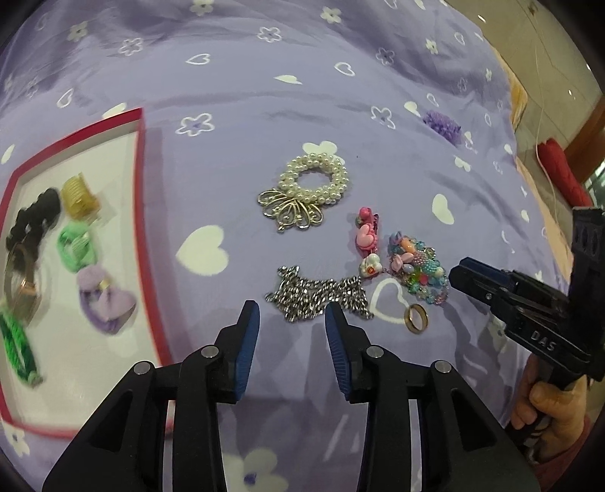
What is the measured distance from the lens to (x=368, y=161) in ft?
0.742

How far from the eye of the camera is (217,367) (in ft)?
0.238

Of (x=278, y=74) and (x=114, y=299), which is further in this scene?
(x=278, y=74)

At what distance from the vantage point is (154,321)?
11.3 centimetres

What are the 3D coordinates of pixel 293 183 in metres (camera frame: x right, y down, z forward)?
(0.001, -0.053, 0.185)

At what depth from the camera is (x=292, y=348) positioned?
0.134 metres

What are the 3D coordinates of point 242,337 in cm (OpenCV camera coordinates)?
(-2.0, 3.6, 8.8)

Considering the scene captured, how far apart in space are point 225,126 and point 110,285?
0.619ft

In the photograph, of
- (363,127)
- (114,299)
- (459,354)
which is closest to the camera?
(114,299)

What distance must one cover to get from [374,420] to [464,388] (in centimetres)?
3.5

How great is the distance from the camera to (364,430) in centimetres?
11.2

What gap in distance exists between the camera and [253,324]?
10.4 centimetres

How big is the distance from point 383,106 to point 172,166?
30.3 cm

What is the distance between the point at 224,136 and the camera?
21.0 cm

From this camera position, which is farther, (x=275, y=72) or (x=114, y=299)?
(x=275, y=72)

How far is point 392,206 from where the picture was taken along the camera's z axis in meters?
0.206

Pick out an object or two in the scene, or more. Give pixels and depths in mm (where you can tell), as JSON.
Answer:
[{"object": "pink clip", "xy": [367, 235], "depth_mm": 171}, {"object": "gold ring", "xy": [417, 319]}, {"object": "tray", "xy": [113, 240], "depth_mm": 144}, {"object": "quilt", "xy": [340, 125], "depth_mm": 242}, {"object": "chain", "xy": [320, 299]}, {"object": "pearl ring", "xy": [314, 182]}]

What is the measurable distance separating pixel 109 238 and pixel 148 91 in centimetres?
22.6
